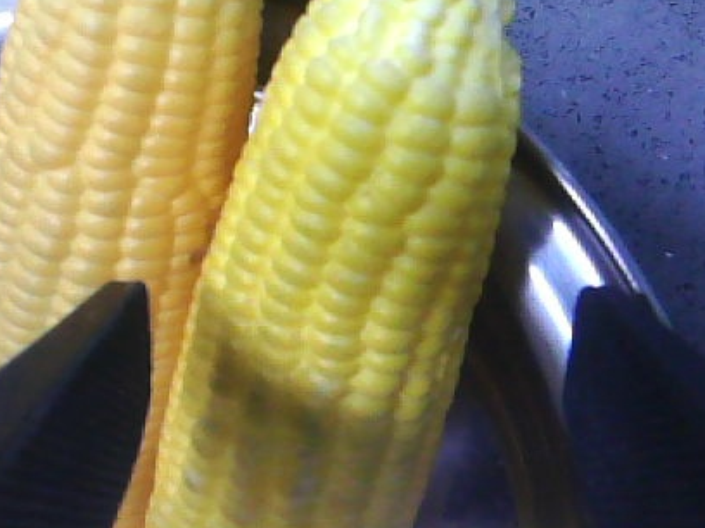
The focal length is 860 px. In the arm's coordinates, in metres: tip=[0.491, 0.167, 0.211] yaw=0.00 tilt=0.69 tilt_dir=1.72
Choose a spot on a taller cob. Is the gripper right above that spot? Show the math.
Taller cob: pixel (127, 73)
Going straight down, the gripper lands at: (374, 357)
Offset right in the picture ≈ -0.039 m
Offset up in the picture ≈ 0.042 m
Picture right, in the arm's axes = (cos(yaw), sin(yaw)) = (cos(0.00), sin(0.00)) = (1.000, 0.000)
Picture up, in the arm's axes = (-sin(yaw), cos(yaw)) = (0.000, 1.000)
Move = offset right × picture right + offset up × picture up = -0.039 × (1.000, 0.000) + 0.042 × (0.000, 1.000) = (-0.039, 0.042) m
New position = tip + move = (0.491, 0.167) + (-0.039, 0.042) = (0.452, 0.209) m
Distance to move = √((-0.039)² + 0.042²) = 0.057 m
Lined up (within 0.02 m)? 0.057 ≥ 0.02, so no
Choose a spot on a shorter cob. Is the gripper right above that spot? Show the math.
Shorter cob: pixel (349, 259)
Going straight down, the gripper lands at: (374, 357)
Offset right in the picture ≈ -0.003 m
Offset up in the picture ≈ 0.013 m
Picture right, in the arm's axes = (cos(yaw), sin(yaw)) = (cos(0.00), sin(0.00)) = (1.000, 0.000)
Picture up, in the arm's axes = (-sin(yaw), cos(yaw)) = (0.000, 1.000)
Move = offset right × picture right + offset up × picture up = -0.003 × (1.000, 0.000) + 0.013 × (0.000, 1.000) = (-0.003, 0.013) m
New position = tip + move = (0.491, 0.167) + (-0.003, 0.013) = (0.488, 0.180) m
Distance to move = √((-0.003)² + 0.013²) = 0.013 m
Lined up (within 0.02 m)? 0.013 < 0.02, so yes
